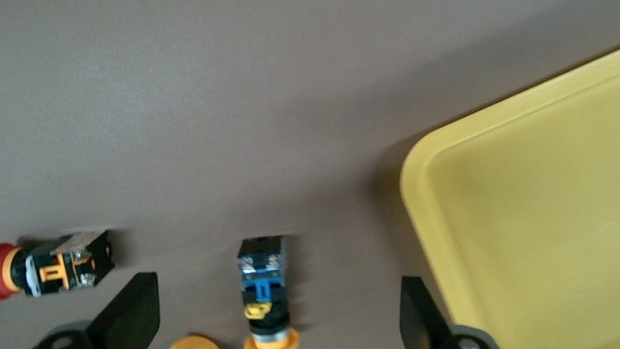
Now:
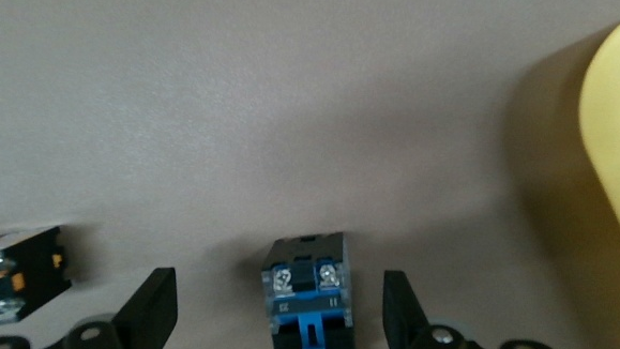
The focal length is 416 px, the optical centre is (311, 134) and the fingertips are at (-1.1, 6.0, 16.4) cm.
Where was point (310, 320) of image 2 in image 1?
[262, 284]
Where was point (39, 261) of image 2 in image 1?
[100, 252]
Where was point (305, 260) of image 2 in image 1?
[260, 252]
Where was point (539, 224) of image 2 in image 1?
[389, 231]
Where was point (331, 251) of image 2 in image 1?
[274, 247]
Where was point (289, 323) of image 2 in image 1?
[251, 286]
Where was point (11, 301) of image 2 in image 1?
[90, 275]
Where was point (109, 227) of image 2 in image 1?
[139, 230]
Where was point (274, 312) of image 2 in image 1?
[243, 279]
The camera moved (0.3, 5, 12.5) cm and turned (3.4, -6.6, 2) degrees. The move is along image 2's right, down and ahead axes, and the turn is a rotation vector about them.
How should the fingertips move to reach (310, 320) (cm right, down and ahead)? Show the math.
Match in image 1: (262, 284)
Lens distortion: small
Without the rotation = (262, 284) rotated by (-3.4, 6.6, -2) degrees = (315, 312)
Shift in y = 312 − 320 = -8 px, too small to triangulate
Estimated depth ≈ 14.4 cm
Right of the camera = (x − centre x) × depth / focal length = (310 − 311) × 14.4 / 416 = 0.0 cm
Down from the camera = (y − centre y) × depth / focal length = (320 − 134) × 14.4 / 416 = 6.4 cm
From the fingertips = (right, down, depth) − fingertips = (0.0, 6.4, 14.4) − (-1.1, 6.0, 16.4) = (1.1, 0.4, -2.0) cm
Between the fingers? yes
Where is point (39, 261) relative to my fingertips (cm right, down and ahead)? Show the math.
Match in image 1: (100, 252)
Lens distortion: small
Without the rotation = (100, 252) rotated by (-3.4, 6.6, -2) degrees = (158, 279)
Shift in x = 158 − 39 = 119 px
Pixels from centre = 158 − 311 = -153 px
Depth = (focal length × move right − pixels from centre × move ahead) / shift = (416 × 0.3 − (-153) × 12.5) / 119 = (124.8 − (-1912.5)) / 119 = 2037.3 / 119 = 17.1 cm
Right of the camera = (x − centre x) × depth / focal length = (39 − 311) × 17.1 / 416 = -11.2 cm
Down from the camera = (y − centre y) × depth / focal length = (261 − 134) × 17.1 / 416 = 5.2 cm
From the fingertips = (right, down, depth) − fingertips = (-11.2, 5.2, 17.1) − (-1.1, 6.0, 16.4) = (-10.1, -0.8, 0.7) cm
Between the fingers? no
